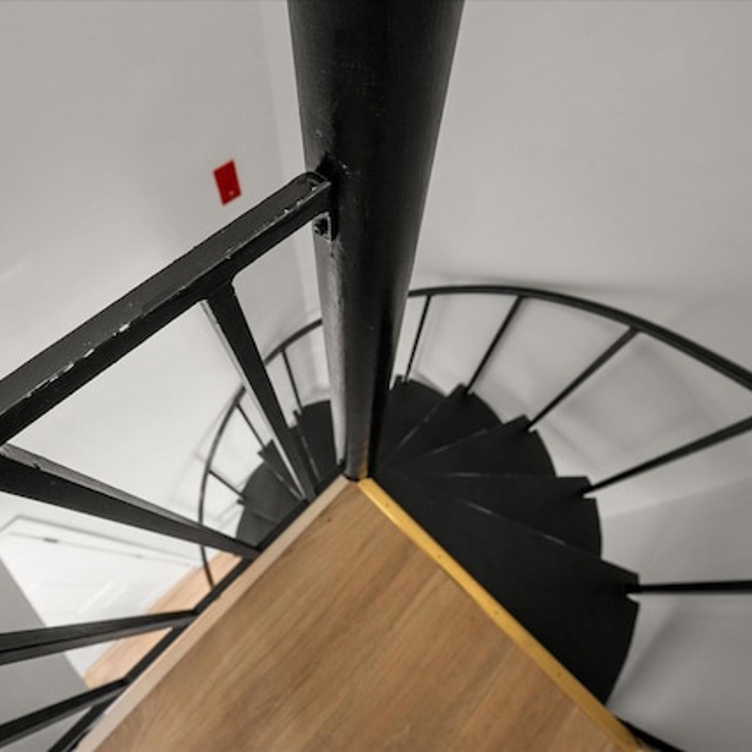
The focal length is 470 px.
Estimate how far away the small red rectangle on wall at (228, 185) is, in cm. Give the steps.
Opposite edges: (222, 163), (234, 200)
True span ~ 14.5 cm
Apparent span = sqrt((234 - 222)**2 + (200 - 163)**2) = 39 px
Depth = focal length * true span / apparent span = 470 * 14.5 / 39 = 174.7 cm
